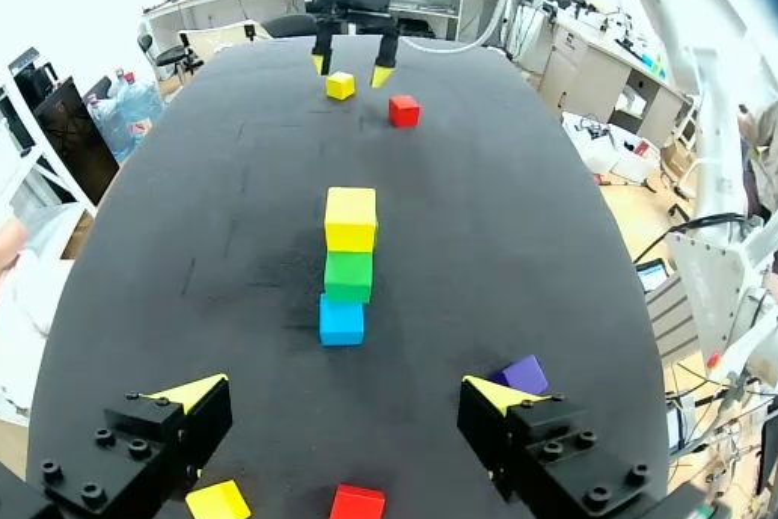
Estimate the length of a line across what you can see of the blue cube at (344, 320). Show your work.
Real size ≈ 2.9 cm
Edge pixels: (320, 320), (362, 320)
Apparent size = 362 − 320 = 42 px
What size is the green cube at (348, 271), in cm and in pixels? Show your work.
Real size ≈ 3.4 cm
Edge pixels: (348, 252), (348, 302)
Apparent size = 302 − 252 = 50 px
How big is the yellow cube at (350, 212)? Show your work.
Real size ≈ 4.1 cm
Edge pixels: (350, 187), (350, 251)
Apparent size = 251 − 187 = 64 px
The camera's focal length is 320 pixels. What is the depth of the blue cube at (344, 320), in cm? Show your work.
Depth = focal length × real size ÷ apparent size = 320 × 2.9 ÷ 42 = 22.1 cm
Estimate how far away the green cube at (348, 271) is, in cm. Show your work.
Depth = focal length × real size ÷ apparent size = 320 × 3.4 ÷ 50 = 21.8 cm
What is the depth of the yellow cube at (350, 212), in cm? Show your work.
Depth = focal length × real size ÷ apparent size = 320 × 4.1 ÷ 64 = 20.5 cm
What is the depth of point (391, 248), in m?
0.286
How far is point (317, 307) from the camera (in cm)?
25.8
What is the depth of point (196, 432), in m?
0.078
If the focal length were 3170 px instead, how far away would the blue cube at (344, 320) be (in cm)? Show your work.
Depth = focal length × real size ÷ apparent size = 3170 × 2.9 ÷ 42 = 218.9 cm
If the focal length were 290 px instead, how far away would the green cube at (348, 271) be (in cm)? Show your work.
Depth = focal length × real size ÷ apparent size = 290 × 3.4 ÷ 50 = 19.7 cm
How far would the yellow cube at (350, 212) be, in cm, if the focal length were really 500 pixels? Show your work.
Depth = focal length × real size ÷ apparent size = 500 × 4.1 ÷ 64 = 32.0 cm
